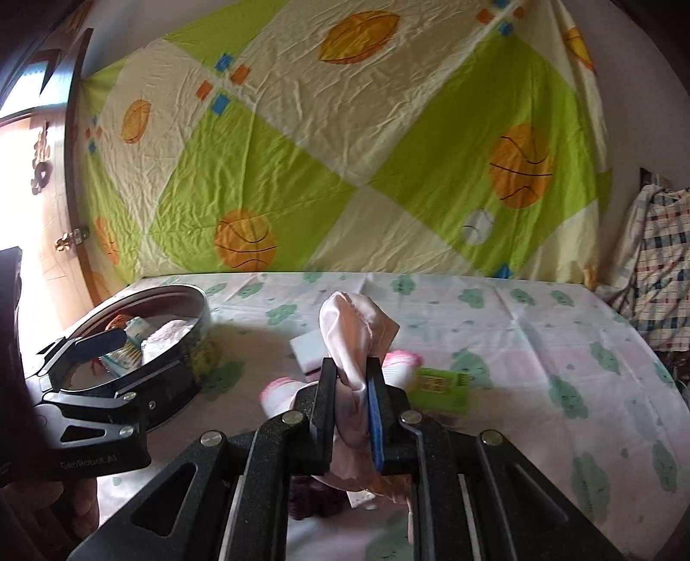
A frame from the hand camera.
Q1. Out of the tabletop at pixel (539, 345) and the pink cloth pouch at pixel (354, 332), which is closer in?
A1. pink cloth pouch

Q2. Estimate how far from the lens point (316, 160) is. (Unit: centimeters)
A2. 41

Q3. Depth estimate for point (397, 359), please. (Unit: centimeters)
A3. 18

Q4. the depth at point (199, 345), in centimeters?
A4. 25

Q5. Can you tell how far point (472, 423) is from the camera, in centimeters?
A5. 19

